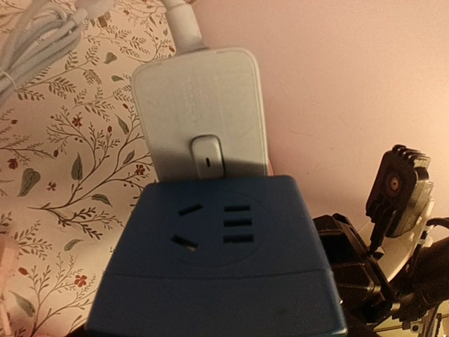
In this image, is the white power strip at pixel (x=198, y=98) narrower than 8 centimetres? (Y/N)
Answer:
Y.
